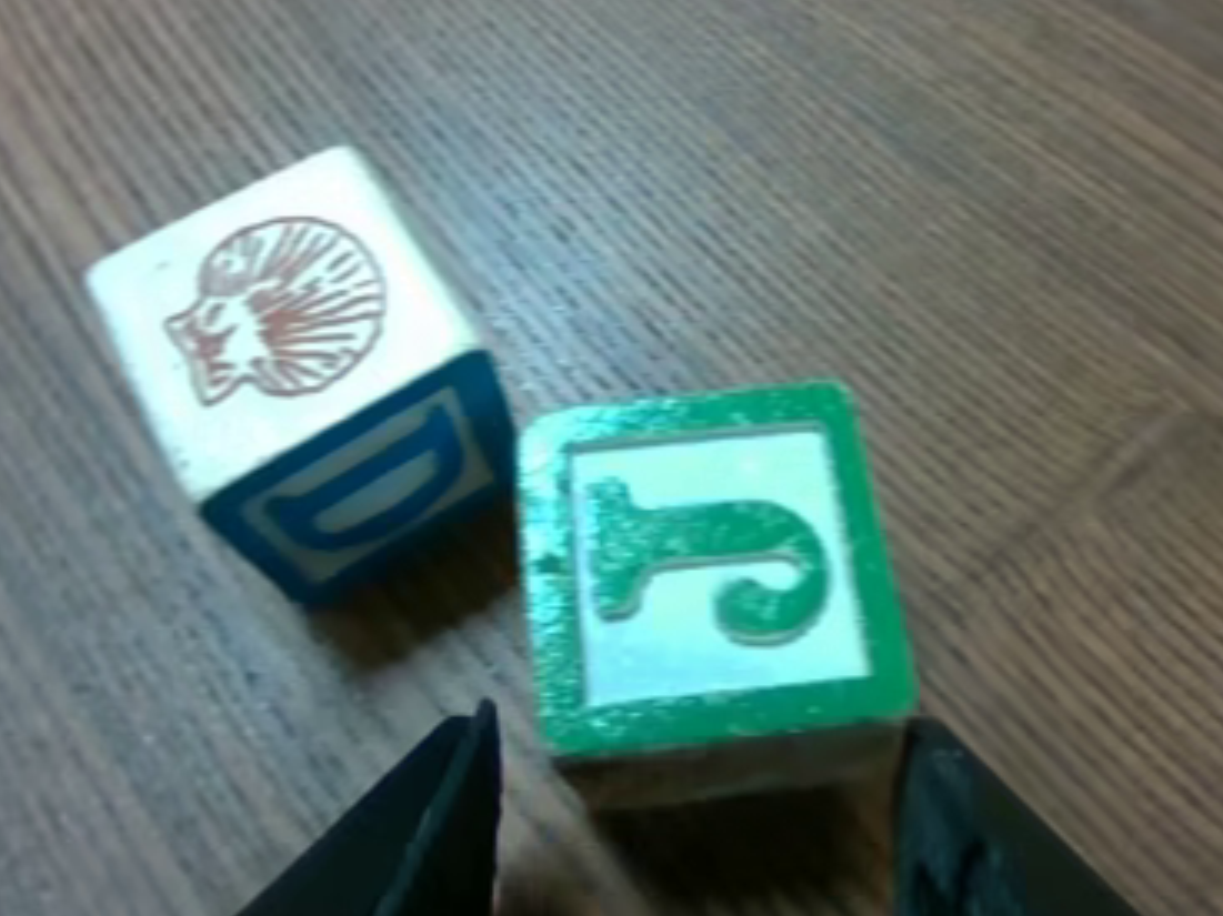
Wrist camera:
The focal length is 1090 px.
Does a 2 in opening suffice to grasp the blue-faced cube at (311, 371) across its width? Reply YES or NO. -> YES
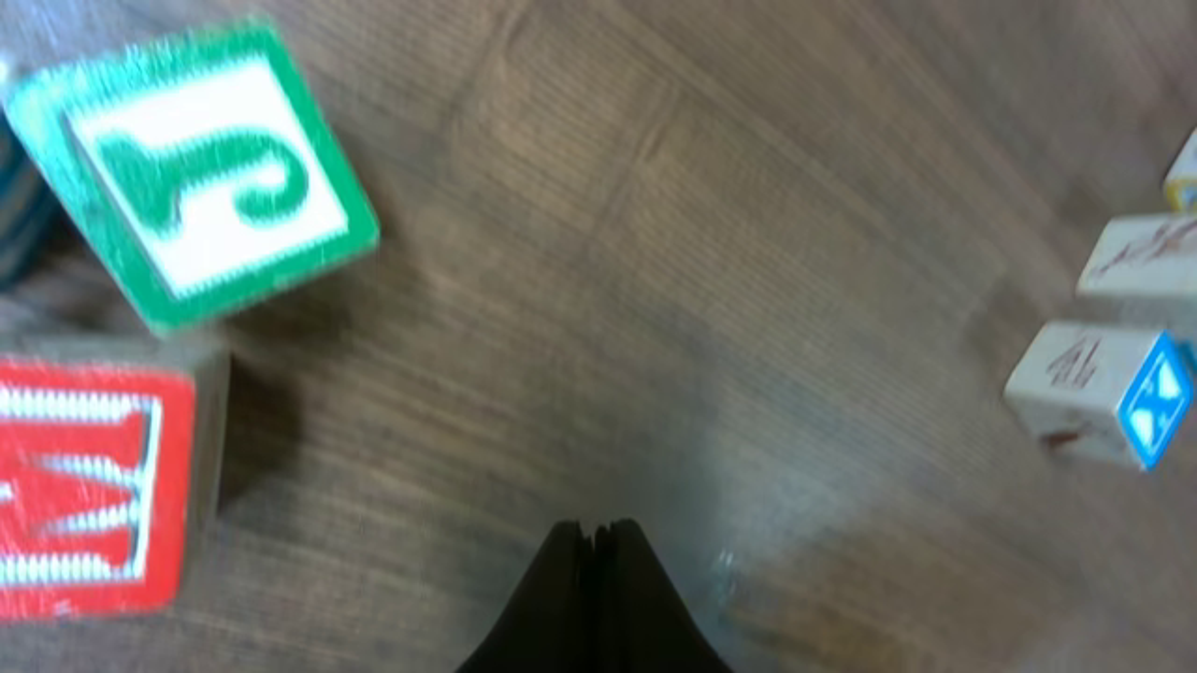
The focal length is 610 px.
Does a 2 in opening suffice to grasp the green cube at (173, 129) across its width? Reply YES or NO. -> YES
